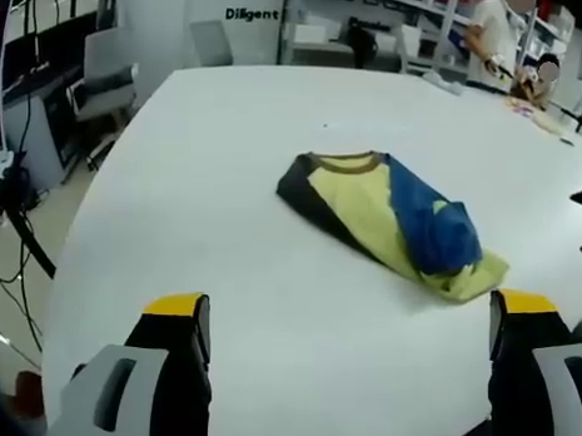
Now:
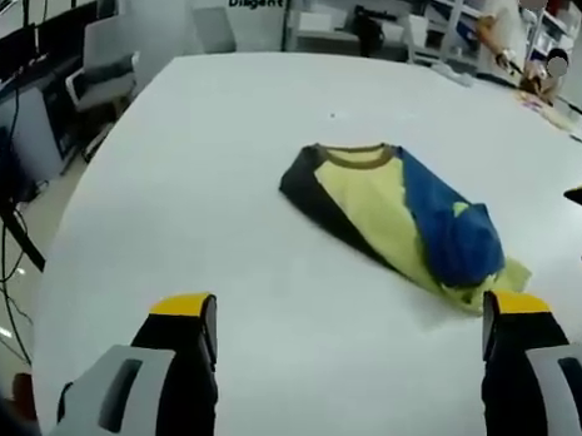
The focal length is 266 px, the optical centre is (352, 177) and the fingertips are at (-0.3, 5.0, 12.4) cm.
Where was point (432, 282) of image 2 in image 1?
[413, 271]
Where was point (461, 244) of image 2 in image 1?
[438, 238]
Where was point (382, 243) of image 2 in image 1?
[369, 239]
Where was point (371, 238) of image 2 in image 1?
[359, 235]
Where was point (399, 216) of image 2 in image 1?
[384, 215]
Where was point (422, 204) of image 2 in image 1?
[405, 204]
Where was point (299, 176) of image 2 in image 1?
[294, 181]
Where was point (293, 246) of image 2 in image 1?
[289, 243]
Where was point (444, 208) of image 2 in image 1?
[425, 207]
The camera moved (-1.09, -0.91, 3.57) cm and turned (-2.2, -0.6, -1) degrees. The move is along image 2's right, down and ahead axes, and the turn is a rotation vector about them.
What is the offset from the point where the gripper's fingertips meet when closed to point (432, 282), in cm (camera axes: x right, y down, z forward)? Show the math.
Match in image 1: (413, 271)
Lens distortion: too large to triangulate
Depth ≈ 26.0 cm
Right of the camera ≈ 8.6 cm
Down from the camera ≈ 11.2 cm
From the fingertips = (right, down, depth) − fingertips = (8.6, 11.2, 26.0) − (-0.3, 5.0, 12.4) = (8.9, 6.2, 13.6) cm
Would closing now pinch that exact spot? no
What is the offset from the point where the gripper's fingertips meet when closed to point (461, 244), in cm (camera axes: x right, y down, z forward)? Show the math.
Match in image 1: (438, 238)
Lens distortion: too large to triangulate
Depth ≈ 24.6 cm
Right of the camera ≈ 11.0 cm
Down from the camera ≈ 6.7 cm
From the fingertips = (right, down, depth) − fingertips = (11.0, 6.7, 24.6) − (-0.3, 5.0, 12.4) = (11.3, 1.7, 12.2) cm
Would closing now pinch that exact spot? no
